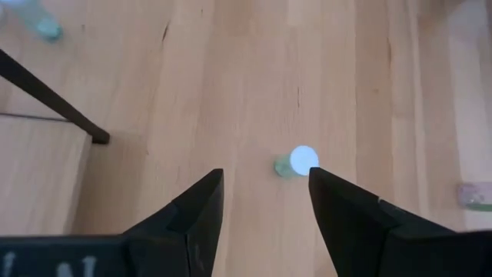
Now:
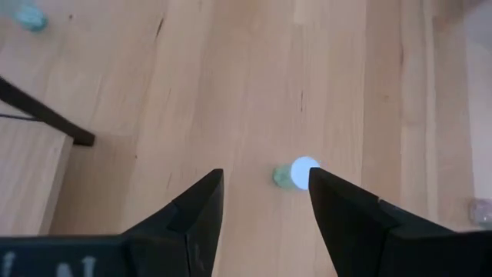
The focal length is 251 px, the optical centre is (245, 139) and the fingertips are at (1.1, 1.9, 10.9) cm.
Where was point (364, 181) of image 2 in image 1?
[359, 169]
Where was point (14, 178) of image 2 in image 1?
[42, 176]
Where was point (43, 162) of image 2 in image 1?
[67, 160]
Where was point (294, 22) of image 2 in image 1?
[288, 24]
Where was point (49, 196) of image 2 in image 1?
[73, 192]
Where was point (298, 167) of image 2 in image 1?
[296, 155]
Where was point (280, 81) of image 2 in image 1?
[277, 80]
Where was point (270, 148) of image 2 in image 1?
[271, 141]
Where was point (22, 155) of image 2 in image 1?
[48, 154]
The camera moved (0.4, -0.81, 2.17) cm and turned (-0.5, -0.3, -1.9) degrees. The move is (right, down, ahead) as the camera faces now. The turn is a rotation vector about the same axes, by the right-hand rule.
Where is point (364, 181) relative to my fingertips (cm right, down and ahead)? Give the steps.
In image 1: (359, 169)
Lens distortion: small
Corrected for the turn = (359, 169) rotated by (0.5, 0.3, 1.9) degrees = (359, 171)
Disparity in y = 171 - 181 = -10 px
Pixels from centre = 171 - 139 = 32 px
Depth = (focal length × move down - pixels from centre × move ahead) / disparity = (251 × (-0.81) - 32 × 2.17) / (-10) = (-203.31 - 69.44) / (-10) = -272.75 / (-10) = 27.3 cm
Right of the camera ≈ 13.0 cm
Down from the camera ≈ 4.7 cm
Offset = (right, down, depth) - fingertips = (13.0, 4.7, 27.3) - (1.1, 1.9, 10.9) = (11.9, 2.8, 16.4) cm
Between the fingers? no
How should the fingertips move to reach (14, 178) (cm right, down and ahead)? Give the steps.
In image 1: (42, 176)
Lens distortion: small
Corrected for the turn = (42, 176) rotated by (0.5, 0.3, 1.9) degrees = (43, 167)
Disparity in x = 43 - 14 = 29 px
Pixels from centre = 43 - 245 = -202 px
Depth = (focal length × move right - pixels from centre × move ahead) / disparity = (251 × 0.4 - (-202) × 2.17) / 29 = (100.4 - (-438.34)) / 29 = 538.74 / 29 = 18.6 cm
Right of the camera ≈ -17.4 cm
Down from the camera ≈ 3.0 cm
Offset = (right, down, depth) - fingertips = (-17.4, 3.0, 18.6) - (1.1, 1.9, 10.9) = (-18.5, 1.1, 7.7) cm
Between the fingers? no
